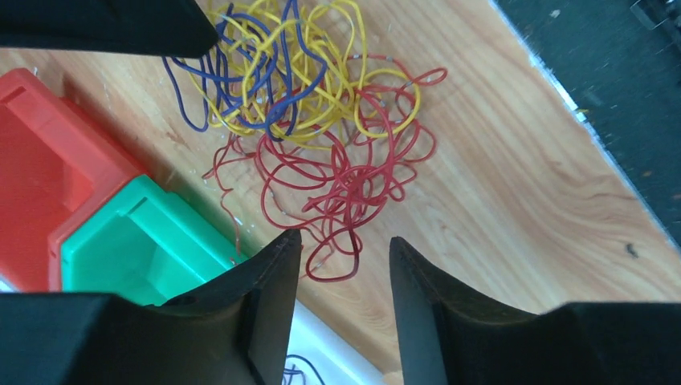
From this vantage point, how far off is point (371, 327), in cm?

25.1 cm.

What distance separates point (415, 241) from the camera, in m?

0.202 m.

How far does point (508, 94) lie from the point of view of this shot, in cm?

14.9 cm.

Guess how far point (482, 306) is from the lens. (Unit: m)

0.073 m.

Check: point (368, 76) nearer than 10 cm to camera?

Nope.

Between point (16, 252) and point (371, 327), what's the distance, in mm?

337 mm.

